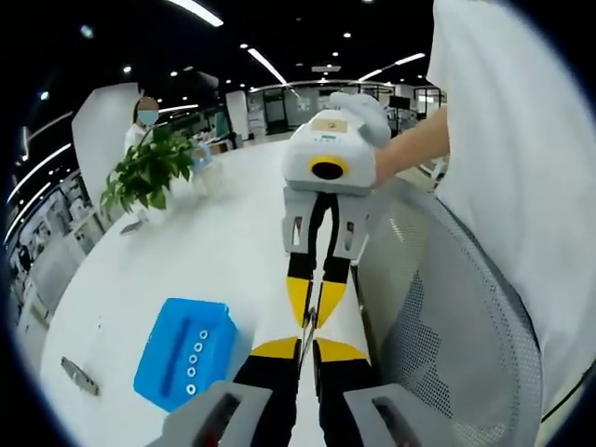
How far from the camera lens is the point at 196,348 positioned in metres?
0.230

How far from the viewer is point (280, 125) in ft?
17.771

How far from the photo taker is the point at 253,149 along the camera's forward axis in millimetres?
1315

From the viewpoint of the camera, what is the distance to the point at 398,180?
0.284 metres

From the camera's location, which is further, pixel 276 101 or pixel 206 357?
pixel 276 101

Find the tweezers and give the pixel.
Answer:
(306, 328)

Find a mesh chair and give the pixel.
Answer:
(447,317)

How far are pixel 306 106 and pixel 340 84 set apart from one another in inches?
52.57

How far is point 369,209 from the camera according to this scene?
0.564 ft

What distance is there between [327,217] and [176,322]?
39.6 cm

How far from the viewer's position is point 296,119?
5.351 meters

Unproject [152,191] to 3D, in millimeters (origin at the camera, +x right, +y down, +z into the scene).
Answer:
(-484, -157, 451)

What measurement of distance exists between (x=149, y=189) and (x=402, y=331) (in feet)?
2.345

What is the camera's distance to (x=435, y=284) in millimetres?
203

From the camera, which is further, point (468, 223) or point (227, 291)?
point (227, 291)

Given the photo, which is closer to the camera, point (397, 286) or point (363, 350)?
point (363, 350)

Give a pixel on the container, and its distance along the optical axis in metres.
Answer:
(181, 352), 0.222 metres

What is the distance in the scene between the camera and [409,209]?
26.7 cm

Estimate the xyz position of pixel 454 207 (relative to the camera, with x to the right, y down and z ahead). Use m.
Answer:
(0.170, -0.041, 0.180)

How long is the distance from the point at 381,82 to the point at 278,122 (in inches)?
138.36
